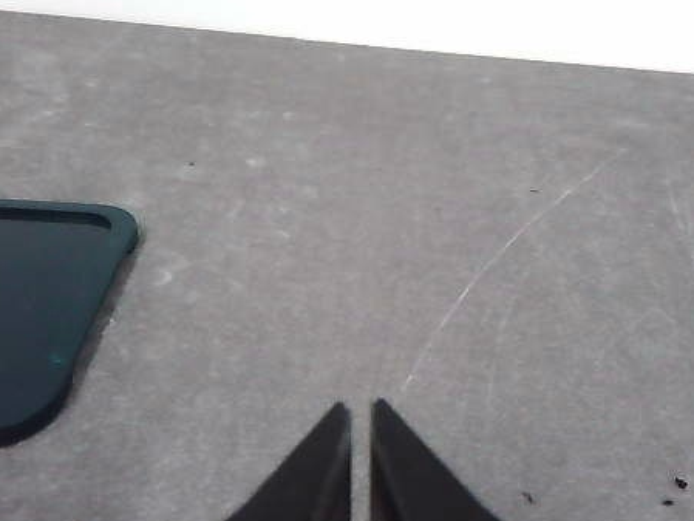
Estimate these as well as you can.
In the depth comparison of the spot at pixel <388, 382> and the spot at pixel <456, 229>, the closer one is the spot at pixel <388, 382>.
